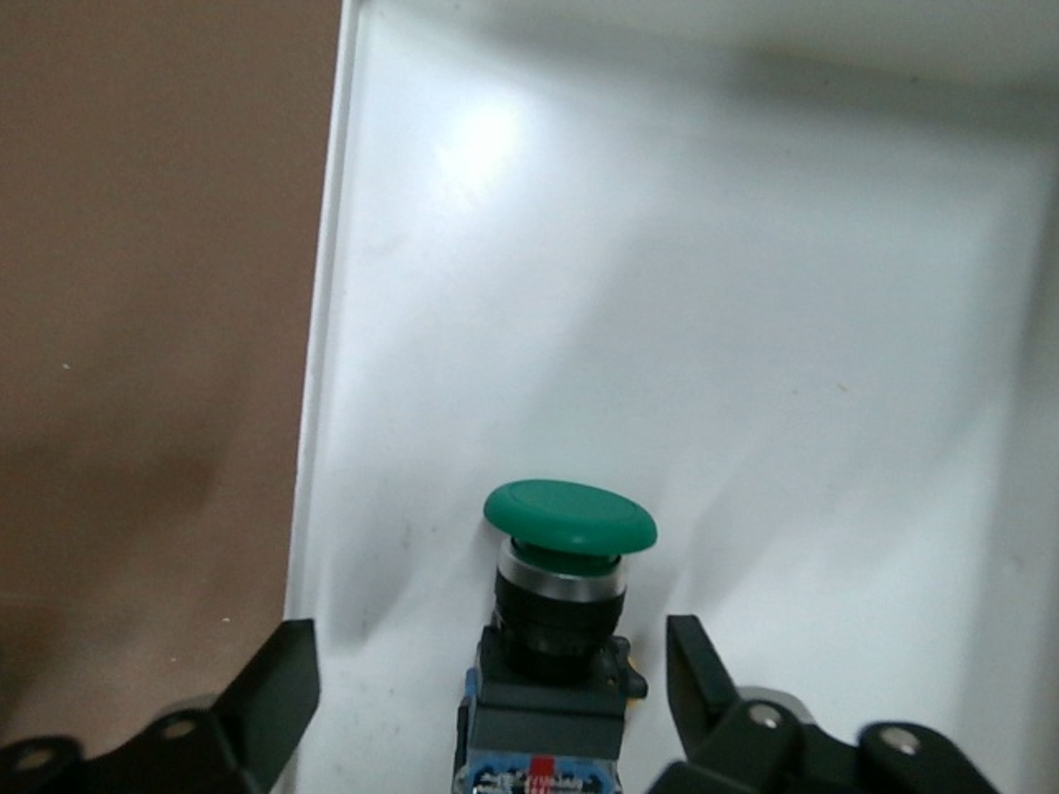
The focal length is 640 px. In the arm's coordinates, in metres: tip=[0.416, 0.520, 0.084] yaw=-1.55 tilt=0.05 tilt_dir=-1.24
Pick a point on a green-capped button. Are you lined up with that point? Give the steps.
Green-capped button: at (550, 513)
Where the gripper would land: (491, 628)
Gap right in the picture ~ 0.016 m
Gap up in the picture ~ 0.030 m
Picture right, in the arm's axes = (cos(yaw), sin(yaw)) = (cos(-1.55), sin(-1.55)) = (0.021, -1.000)
Picture up, in the arm's axes = (-sin(yaw), cos(yaw)) = (1.000, 0.021)
Move = gap right * picture right + gap up * picture up = 0.016 * (0.021, -1.000) + 0.030 * (1.000, 0.021) = (0.030, -0.015) m
Target = tip + move = (0.416, 0.520) + (0.030, -0.015) = (0.446, 0.505) m
Length of the move = sqrt(0.030**2 + (-0.015)**2) = 0.034 m
Lined up (within 0.02 m)? 0.034 >= 0.02, so no
